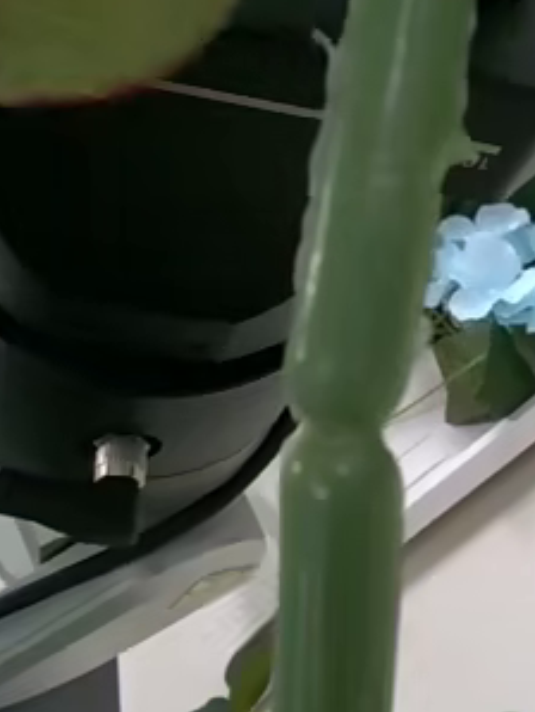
The camera is separated from pixel x=333, y=574 by 6.3 centimetres.
The camera sees pixel x=440, y=252 at a depth of 64.1 centimetres.
In this image, the depth of pixel x=474, y=409 is roughly 68.4 centimetres.
Pixel x=134, y=517 is at a depth of 19.2 centimetres.
Relative to the camera, pixel x=173, y=187 sits at a depth of 13.9 centimetres.
